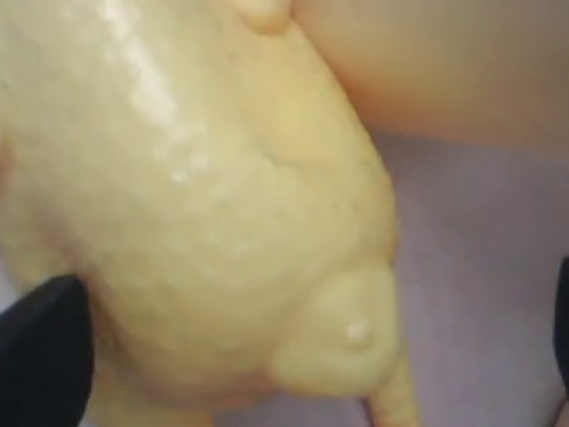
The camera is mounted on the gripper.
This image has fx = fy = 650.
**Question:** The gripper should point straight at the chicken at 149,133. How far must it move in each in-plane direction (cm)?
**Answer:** 2.8 centimeters left / 3.8 centimeters up.

